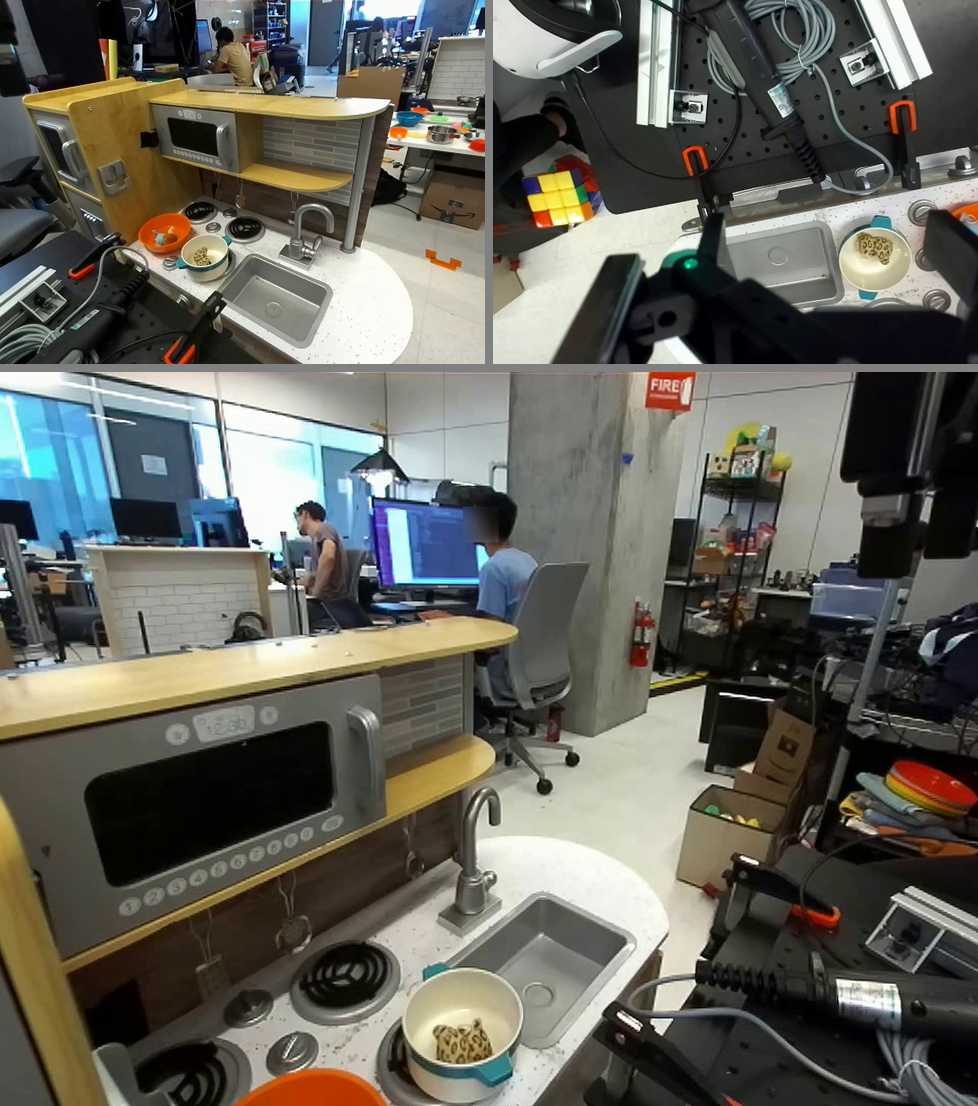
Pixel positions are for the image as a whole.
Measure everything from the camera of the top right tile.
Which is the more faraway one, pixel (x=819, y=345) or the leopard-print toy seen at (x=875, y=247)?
The leopard-print toy seen at (x=875, y=247).
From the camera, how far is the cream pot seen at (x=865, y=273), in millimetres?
649 mm.
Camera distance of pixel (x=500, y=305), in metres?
1.623 m.
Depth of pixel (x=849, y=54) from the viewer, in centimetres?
45.8 cm.
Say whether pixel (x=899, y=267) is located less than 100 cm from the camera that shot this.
Yes.
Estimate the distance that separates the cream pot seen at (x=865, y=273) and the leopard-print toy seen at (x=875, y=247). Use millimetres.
53 mm.
